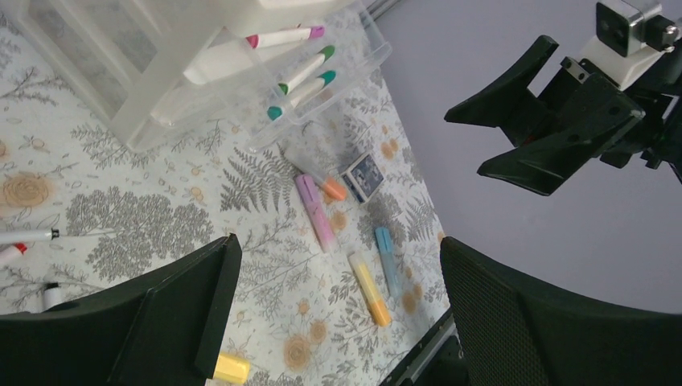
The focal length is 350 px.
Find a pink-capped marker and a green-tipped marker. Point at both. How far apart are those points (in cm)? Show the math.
Pink-capped marker: pixel (309, 193), depth ≈ 49.4 cm
Green-tipped marker: pixel (314, 63), depth ≈ 36.3 cm
Offset across the image ≈ 13.6 cm
Depth offset = 49.4 - 36.3 = 13.1 cm
Total distance = √(offset across the image² + depth offset²) = √(13.6² + 13.1²) = 18.9 cm
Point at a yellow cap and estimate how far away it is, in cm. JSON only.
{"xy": [233, 367], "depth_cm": 33.6}
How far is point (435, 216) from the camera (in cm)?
79.3
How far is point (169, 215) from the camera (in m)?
0.355
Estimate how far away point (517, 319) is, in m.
0.082
